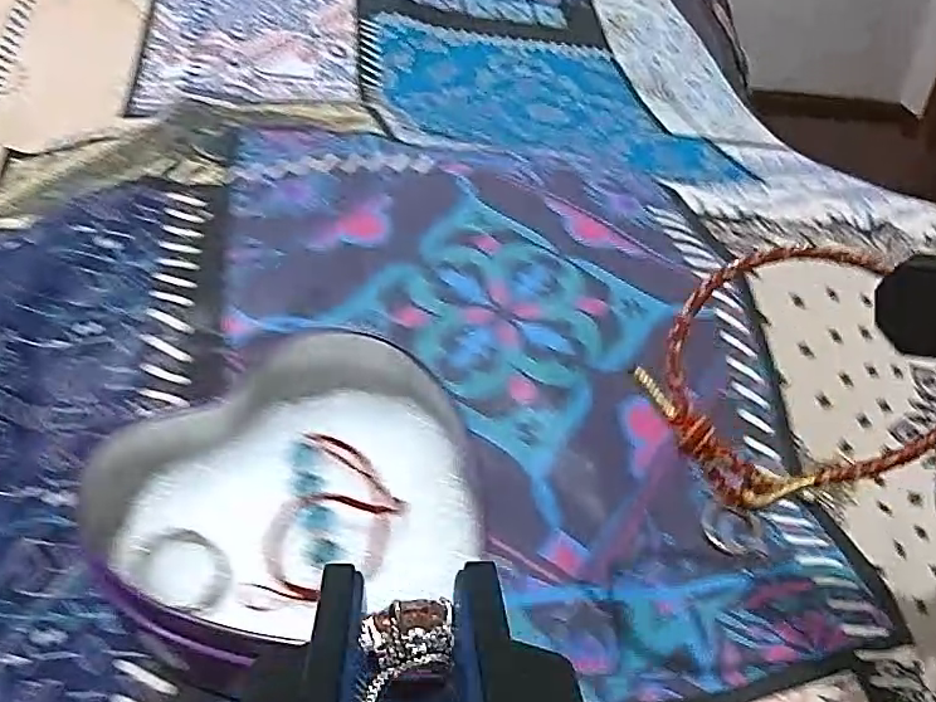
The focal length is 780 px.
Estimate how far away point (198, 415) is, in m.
0.20
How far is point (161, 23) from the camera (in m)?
0.54
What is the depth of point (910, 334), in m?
0.12
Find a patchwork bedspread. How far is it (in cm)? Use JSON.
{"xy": [111, 365], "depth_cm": 23.0}
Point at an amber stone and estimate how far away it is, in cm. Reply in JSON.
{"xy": [414, 614], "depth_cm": 12.2}
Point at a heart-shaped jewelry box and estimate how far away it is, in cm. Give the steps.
Position in the image: (287, 484)
Endpoints: (93, 552), (466, 436)
Span in pixels = sqrt((466 - 93)^2 + (552 - 436)^2) = 391 px
Real span ≈ 9.5 cm
Depth = focal length * real span / span in pixels = 780 * 9.5 / 391 = 19.0 cm
